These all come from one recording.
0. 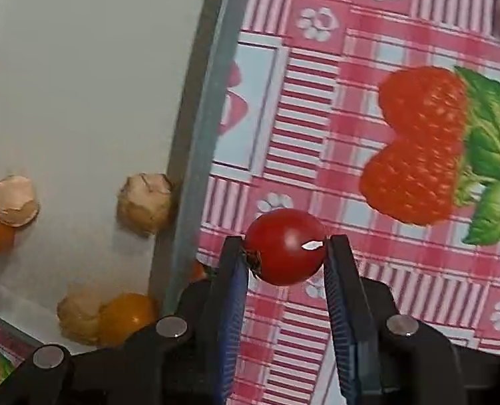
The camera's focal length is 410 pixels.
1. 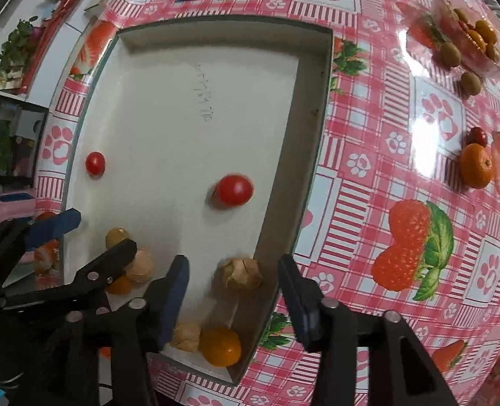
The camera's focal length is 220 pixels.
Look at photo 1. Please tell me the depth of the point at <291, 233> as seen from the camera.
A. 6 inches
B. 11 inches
A.
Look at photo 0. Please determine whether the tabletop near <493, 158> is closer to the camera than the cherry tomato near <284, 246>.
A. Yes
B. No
B.
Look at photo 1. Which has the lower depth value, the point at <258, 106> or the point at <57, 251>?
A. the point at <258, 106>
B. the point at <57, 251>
A.
